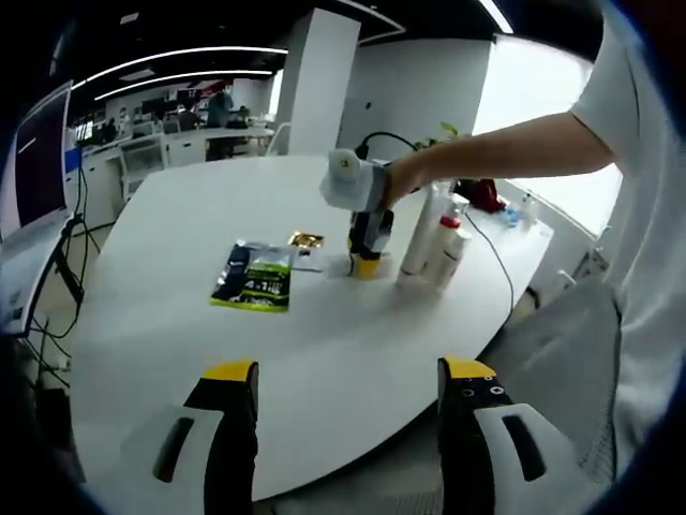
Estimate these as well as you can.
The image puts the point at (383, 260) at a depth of 40 centimetres.
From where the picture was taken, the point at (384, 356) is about 27 centimetres away.
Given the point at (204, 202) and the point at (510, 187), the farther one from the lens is the point at (510, 187).
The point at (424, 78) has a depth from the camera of 214 centimetres.
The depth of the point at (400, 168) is 27 centimetres.
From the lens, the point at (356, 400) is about 21 centimetres away.
